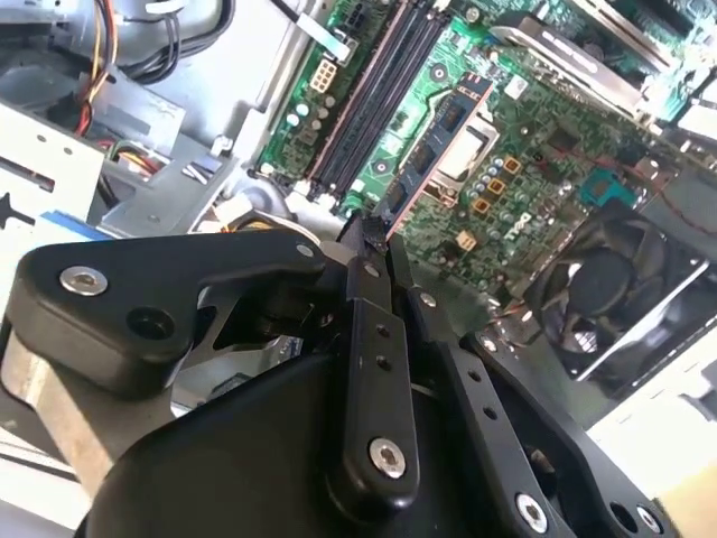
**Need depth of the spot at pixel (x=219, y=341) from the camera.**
about 0.100 m

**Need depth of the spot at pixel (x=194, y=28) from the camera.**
about 0.298 m

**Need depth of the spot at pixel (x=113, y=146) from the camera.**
about 0.278 m

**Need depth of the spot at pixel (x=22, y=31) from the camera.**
about 0.262 m

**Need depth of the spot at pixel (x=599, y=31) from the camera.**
about 0.287 m

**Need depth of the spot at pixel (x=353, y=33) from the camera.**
about 0.285 m

